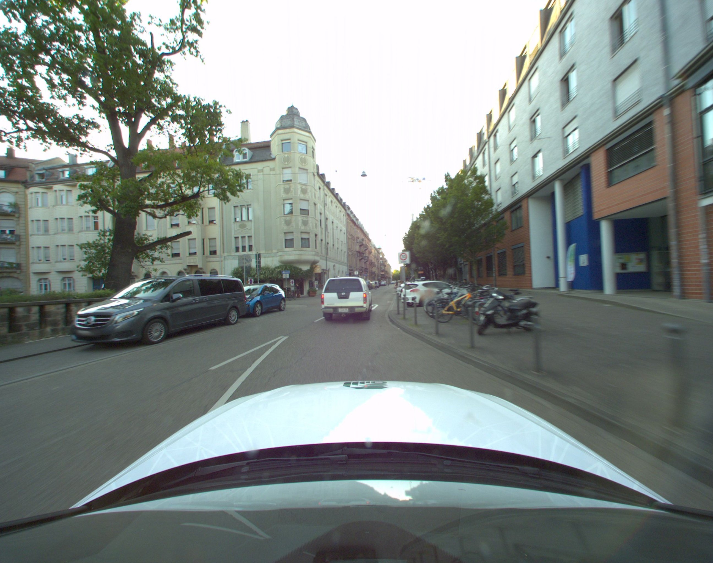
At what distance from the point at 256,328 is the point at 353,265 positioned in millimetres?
46789

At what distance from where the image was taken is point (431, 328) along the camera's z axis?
7739 mm

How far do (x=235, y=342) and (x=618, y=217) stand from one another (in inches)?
680

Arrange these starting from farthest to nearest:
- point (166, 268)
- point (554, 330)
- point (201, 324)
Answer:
point (166, 268), point (201, 324), point (554, 330)

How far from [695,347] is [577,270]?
13.4 m

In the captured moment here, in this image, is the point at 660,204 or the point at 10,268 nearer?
the point at 660,204

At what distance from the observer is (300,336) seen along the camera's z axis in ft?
25.6

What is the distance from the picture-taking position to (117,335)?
6.44 m

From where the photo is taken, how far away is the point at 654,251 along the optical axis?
526 inches

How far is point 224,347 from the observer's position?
666cm

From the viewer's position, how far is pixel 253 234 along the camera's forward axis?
3079 cm

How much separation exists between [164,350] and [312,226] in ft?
82.7

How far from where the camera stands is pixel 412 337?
23.4ft

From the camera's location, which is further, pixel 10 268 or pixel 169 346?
pixel 10 268

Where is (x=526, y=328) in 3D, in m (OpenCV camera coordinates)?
(4.11, 1.20, 6.65)

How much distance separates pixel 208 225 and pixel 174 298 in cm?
2806

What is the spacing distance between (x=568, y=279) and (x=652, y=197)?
5212 millimetres

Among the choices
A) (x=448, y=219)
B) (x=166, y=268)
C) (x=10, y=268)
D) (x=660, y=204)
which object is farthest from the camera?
(x=10, y=268)

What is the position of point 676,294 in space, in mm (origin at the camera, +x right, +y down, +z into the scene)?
(10946, 483, 9287)

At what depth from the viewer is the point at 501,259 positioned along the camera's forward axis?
2598 cm

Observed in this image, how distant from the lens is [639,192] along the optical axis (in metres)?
10.7

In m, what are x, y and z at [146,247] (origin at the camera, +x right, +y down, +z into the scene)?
(-12.49, -1.88, 15.53)

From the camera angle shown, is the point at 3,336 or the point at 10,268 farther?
the point at 10,268
